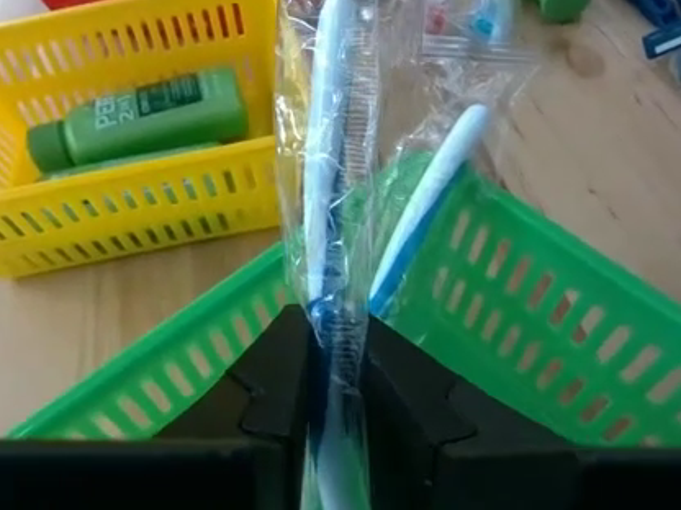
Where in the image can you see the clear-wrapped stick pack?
(328, 319)

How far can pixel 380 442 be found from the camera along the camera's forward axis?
0.08m

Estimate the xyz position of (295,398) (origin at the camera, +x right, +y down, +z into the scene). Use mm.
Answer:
(-6, 18, 68)

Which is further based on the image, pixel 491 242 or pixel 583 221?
pixel 583 221

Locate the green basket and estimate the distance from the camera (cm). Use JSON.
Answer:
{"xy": [519, 327], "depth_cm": 15.8}

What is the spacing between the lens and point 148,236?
20.1 cm

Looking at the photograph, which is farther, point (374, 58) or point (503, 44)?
point (503, 44)

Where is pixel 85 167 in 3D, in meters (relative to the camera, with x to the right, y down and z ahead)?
(-0.107, -0.037, 0.212)

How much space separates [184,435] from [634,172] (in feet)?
0.74

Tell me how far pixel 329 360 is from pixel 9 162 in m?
0.22

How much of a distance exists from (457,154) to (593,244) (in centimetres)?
9.6

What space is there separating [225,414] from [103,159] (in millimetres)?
192

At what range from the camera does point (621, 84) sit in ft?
0.85

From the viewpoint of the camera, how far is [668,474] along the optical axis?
3.8cm

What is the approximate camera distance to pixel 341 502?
0.09 metres

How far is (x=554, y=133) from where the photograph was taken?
0.24 meters

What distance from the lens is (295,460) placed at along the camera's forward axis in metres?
0.07

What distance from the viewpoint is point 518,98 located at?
25.7 cm

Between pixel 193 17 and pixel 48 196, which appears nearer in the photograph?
pixel 48 196
